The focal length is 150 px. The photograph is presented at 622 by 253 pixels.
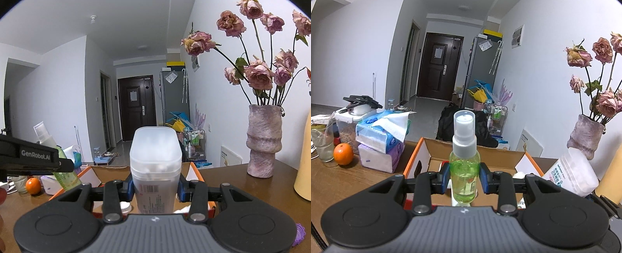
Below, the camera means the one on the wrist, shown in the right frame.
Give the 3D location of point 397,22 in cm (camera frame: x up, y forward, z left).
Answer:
(185.3, 194.2, 120.6)

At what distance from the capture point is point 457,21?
3632mm

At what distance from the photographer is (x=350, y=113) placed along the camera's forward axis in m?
0.34

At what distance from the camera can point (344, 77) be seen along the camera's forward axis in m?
2.03

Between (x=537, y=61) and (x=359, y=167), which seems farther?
(x=537, y=61)

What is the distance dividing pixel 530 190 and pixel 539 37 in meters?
1.74

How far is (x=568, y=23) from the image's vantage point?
2.551 ft

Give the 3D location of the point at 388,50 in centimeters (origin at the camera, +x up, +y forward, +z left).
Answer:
(132.4, 204.9, 134.4)

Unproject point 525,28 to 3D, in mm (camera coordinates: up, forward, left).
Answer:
(1381, 1623, -824)

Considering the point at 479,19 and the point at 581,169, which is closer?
the point at 581,169

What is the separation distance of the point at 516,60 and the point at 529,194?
216.1cm

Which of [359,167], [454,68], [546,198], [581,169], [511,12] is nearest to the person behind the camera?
[546,198]

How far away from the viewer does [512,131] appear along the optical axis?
5.789ft

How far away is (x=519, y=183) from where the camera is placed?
0.306 ft

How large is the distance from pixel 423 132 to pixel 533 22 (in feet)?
7.49

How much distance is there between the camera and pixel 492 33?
264.4 centimetres

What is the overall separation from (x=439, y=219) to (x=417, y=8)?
390.2cm

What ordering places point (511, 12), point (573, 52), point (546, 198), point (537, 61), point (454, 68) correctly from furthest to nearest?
point (454, 68) → point (511, 12) → point (537, 61) → point (573, 52) → point (546, 198)

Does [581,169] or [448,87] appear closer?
[581,169]

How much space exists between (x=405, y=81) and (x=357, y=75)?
1.46 m

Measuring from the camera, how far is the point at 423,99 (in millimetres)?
4276

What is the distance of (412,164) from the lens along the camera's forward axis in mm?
296

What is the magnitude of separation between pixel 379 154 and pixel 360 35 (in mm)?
2897
